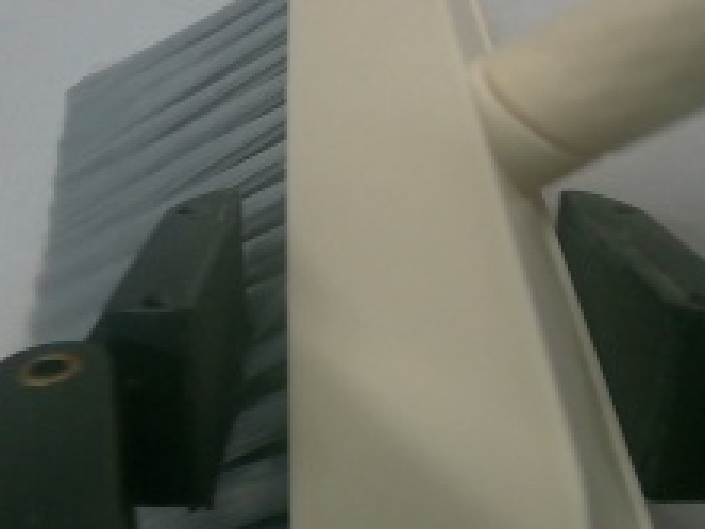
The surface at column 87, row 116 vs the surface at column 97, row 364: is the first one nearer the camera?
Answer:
no
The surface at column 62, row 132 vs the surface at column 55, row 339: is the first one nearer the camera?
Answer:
no
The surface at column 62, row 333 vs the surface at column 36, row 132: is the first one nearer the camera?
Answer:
yes
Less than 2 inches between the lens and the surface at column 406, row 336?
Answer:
no
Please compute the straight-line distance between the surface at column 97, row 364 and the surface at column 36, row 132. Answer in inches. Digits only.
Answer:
5
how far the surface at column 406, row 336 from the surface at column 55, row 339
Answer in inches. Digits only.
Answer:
3
